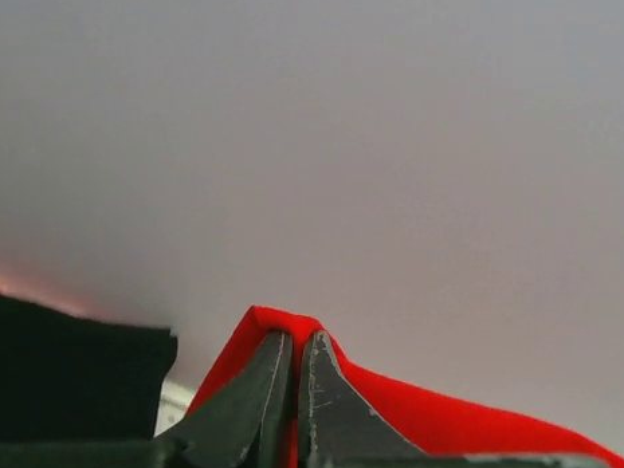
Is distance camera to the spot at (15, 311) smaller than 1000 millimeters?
Yes.

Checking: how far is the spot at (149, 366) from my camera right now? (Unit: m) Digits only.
0.51

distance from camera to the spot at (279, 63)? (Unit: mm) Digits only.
344

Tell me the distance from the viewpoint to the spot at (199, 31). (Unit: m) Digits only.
0.34

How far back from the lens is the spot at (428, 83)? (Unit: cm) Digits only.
34

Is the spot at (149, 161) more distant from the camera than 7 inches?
Yes.

